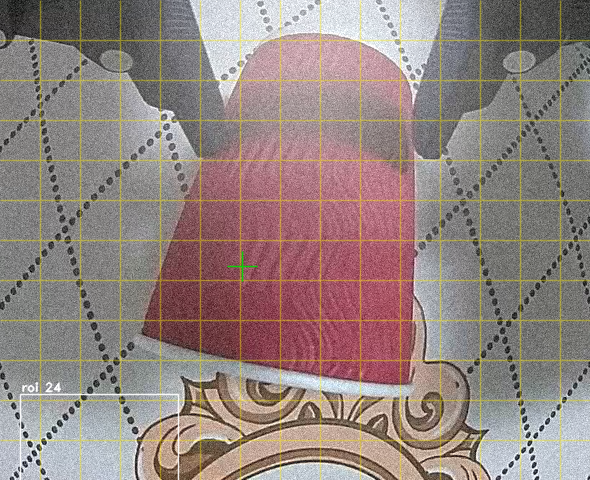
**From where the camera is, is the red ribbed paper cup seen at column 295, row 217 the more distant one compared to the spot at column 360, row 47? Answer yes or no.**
no

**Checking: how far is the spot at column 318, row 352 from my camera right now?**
9.1 centimetres

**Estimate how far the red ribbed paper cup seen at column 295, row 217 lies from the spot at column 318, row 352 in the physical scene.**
3.1 centimetres

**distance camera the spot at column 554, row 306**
19.4 centimetres

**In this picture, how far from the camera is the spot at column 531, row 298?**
19.3 centimetres

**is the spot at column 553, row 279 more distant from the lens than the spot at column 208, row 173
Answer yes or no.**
yes

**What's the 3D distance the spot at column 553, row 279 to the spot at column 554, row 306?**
1.4 centimetres

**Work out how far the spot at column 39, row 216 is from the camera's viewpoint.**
17.8 centimetres

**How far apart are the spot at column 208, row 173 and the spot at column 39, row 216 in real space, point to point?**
11.1 centimetres

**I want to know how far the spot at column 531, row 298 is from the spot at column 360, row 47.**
14.5 centimetres

